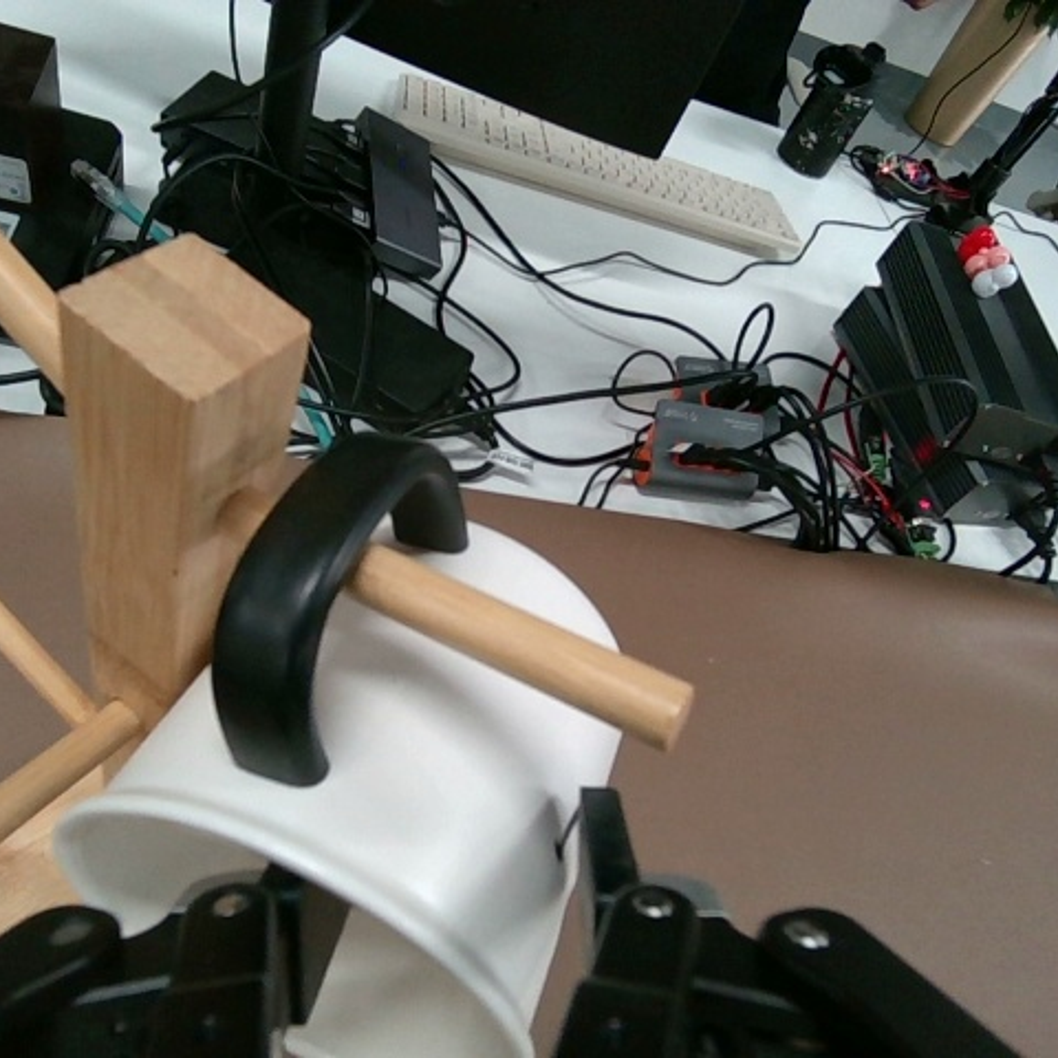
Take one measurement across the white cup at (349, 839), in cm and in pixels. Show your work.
Physical span ≈ 8.0 cm
Endpoints: (145, 742), (557, 939)
Apparent span = √((557 − 145)² + (939 − 742)²) = 457 px
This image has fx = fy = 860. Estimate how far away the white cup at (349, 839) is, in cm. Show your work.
Depth = focal length × physical span / apparent span = 860 × 8.0 / 457 = 15.1 cm
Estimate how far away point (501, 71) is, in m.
0.608
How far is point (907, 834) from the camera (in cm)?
53.4
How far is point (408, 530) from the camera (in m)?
0.152
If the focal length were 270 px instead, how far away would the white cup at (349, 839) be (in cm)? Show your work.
Depth = focal length × physical span / apparent span = 270 × 8.0 / 457 = 4.7 cm
